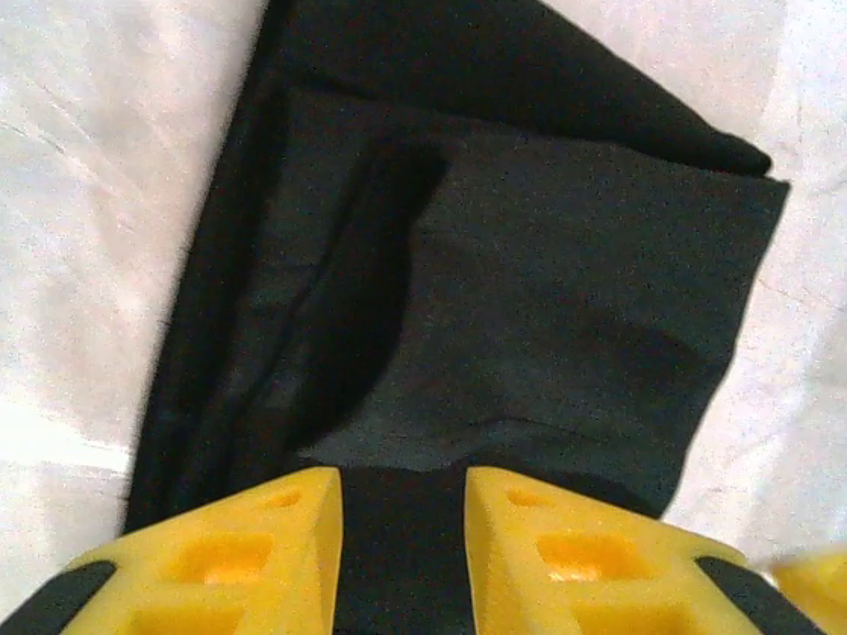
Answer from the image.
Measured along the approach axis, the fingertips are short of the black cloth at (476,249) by 98 mm.
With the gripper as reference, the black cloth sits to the right.
